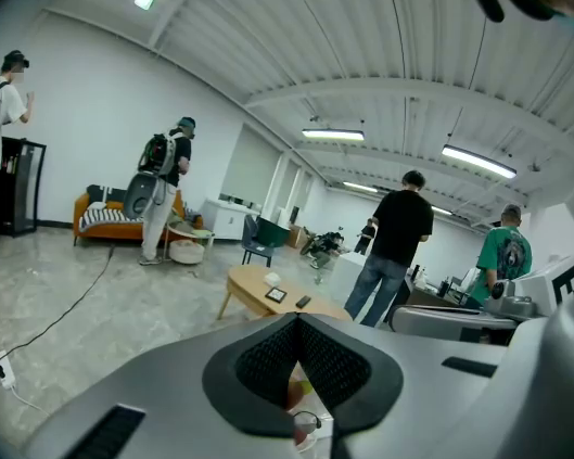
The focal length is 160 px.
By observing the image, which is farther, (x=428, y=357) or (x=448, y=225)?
(x=448, y=225)

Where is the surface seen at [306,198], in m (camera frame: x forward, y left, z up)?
(5.769, -0.692, 1.130)

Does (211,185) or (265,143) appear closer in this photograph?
(211,185)

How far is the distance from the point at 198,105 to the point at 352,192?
4854 mm

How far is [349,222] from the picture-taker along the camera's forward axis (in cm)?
519.1

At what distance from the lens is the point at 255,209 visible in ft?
14.125

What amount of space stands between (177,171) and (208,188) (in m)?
1.577

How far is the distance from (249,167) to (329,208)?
314.1cm

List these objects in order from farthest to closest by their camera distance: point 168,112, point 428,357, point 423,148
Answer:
point 423,148 → point 168,112 → point 428,357

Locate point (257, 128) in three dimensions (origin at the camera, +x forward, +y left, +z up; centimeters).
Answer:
(334.6, 67.5, 227.2)

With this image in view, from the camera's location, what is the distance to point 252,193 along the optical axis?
13.247 ft

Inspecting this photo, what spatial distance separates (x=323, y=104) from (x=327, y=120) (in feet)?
1.610

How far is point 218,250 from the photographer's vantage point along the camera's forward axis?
2.759 meters

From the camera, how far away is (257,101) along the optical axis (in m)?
2.473

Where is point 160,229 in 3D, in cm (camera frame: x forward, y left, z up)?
(156.8, 139.8, 0.4)

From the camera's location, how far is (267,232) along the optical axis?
3.961 meters

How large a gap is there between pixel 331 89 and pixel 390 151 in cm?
205.4

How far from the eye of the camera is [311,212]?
5.751m

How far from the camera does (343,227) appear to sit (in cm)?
528.9

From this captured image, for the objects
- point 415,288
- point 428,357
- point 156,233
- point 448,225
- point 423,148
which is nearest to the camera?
point 428,357

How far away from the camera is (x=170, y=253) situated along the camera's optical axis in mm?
1790

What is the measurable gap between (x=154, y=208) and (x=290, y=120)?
3123 millimetres

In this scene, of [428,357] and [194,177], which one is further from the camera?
[194,177]
